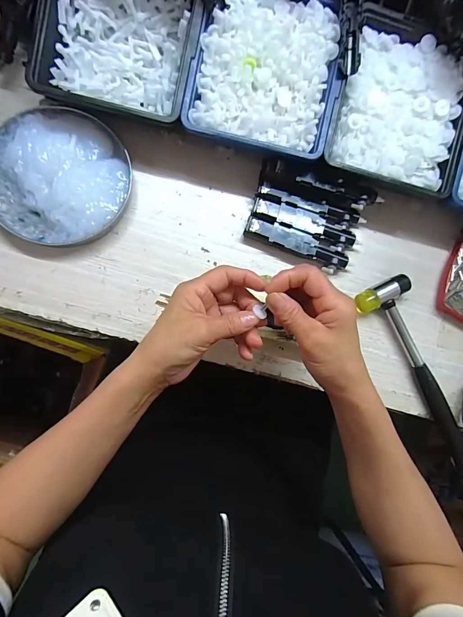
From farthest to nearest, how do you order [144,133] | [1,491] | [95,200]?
[144,133] → [95,200] → [1,491]

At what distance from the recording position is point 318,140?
34.6 centimetres

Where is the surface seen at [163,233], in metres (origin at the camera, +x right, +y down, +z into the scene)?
(-0.075, -0.082, 0.375)

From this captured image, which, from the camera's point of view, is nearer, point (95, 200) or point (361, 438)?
point (361, 438)

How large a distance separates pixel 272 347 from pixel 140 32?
13.96 inches

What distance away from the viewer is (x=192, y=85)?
1.112 ft

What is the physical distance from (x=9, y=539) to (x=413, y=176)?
1.622 ft

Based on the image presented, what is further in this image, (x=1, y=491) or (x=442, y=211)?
(x=442, y=211)

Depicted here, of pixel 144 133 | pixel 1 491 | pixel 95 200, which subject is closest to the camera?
pixel 1 491

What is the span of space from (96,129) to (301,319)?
0.299 meters

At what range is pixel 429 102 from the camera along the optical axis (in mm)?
362

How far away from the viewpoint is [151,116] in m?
0.333

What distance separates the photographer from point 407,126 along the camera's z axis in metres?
0.366

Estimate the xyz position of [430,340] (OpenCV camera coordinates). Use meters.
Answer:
(0.236, 0.039, 0.398)

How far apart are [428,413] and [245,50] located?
42.8 centimetres

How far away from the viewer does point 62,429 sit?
0.875 ft

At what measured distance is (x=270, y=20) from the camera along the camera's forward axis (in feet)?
1.111

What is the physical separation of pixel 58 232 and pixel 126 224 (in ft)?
0.226

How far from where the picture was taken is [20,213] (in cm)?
35.8

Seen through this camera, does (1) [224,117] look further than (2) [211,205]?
No

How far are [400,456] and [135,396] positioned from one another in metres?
0.233

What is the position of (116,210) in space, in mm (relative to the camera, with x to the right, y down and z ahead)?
(-119, -101, 355)

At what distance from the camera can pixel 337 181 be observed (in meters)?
0.365
